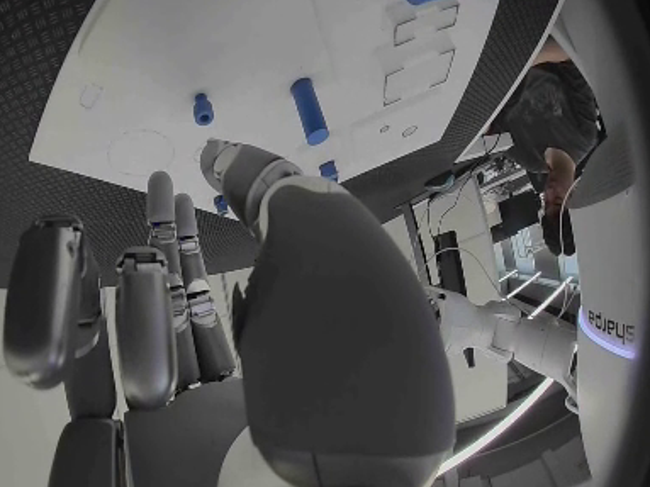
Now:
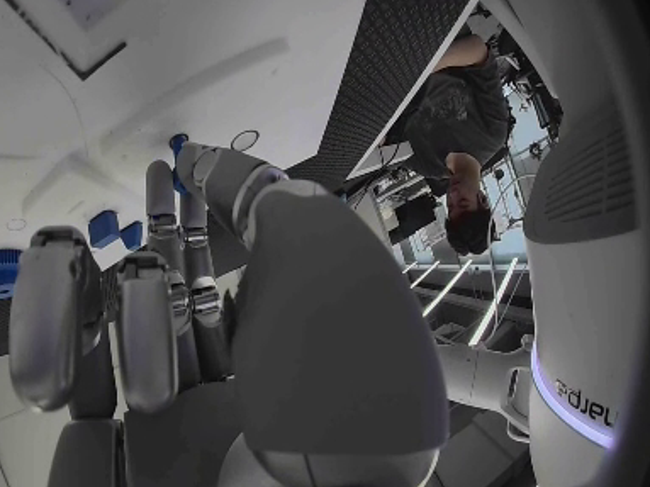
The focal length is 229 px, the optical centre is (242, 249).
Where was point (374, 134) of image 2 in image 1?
[477, 128]
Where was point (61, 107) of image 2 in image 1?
[353, 103]
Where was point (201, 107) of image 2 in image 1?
[399, 113]
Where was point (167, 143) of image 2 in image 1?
[379, 126]
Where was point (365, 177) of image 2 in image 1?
[470, 162]
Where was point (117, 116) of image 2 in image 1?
[368, 111]
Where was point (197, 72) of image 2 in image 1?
[404, 99]
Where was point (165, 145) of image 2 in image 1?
[378, 127]
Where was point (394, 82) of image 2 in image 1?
[489, 97]
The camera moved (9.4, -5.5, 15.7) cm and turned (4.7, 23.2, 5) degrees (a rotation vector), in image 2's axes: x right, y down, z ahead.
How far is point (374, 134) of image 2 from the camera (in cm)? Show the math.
Match in image 1: (477, 128)
Lens distortion: too large to triangulate
Estimated depth ≈ 29.3 cm
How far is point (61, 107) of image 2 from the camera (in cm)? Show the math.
Match in image 1: (353, 103)
Lens distortion: too large to triangulate
Estimated depth ≈ 7.6 cm
